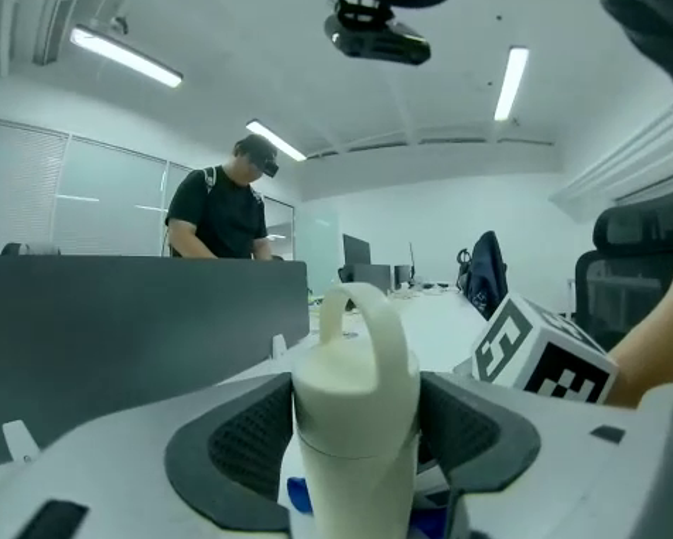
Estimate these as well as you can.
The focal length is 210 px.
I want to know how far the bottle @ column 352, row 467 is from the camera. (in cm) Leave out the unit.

6

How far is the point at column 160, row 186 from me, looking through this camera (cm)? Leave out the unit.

195

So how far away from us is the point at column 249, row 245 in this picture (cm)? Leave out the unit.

116

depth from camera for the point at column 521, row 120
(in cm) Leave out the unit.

228

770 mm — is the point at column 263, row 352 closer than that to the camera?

yes

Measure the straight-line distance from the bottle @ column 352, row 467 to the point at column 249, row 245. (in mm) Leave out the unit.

1225

